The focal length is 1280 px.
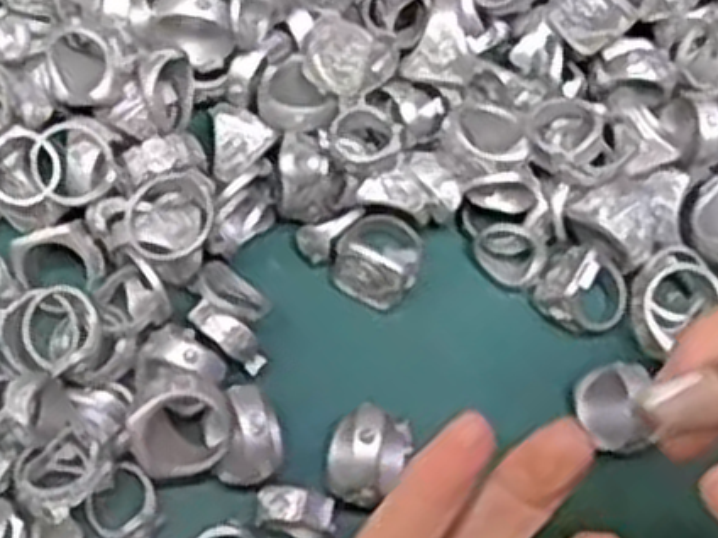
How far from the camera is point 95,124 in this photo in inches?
14.57

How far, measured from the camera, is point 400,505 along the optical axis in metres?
0.28

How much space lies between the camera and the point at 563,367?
38.8 centimetres

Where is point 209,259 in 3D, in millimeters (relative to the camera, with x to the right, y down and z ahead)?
(-44, -3, 376)

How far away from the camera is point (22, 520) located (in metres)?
0.35

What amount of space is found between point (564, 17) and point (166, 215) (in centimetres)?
13.5

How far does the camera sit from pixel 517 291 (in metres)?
0.39

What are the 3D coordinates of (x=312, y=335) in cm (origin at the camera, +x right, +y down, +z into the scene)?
(-1.4, 2.0, 38.8)

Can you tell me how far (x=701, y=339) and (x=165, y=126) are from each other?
16.7 cm

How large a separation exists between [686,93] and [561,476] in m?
0.17

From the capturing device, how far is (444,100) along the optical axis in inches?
14.94

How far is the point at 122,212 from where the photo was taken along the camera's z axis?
365 millimetres

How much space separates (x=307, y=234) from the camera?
38.8 centimetres

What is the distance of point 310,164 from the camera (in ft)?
1.21

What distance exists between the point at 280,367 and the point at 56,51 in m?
0.12

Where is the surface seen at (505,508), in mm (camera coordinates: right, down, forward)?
(31, 50, 281)
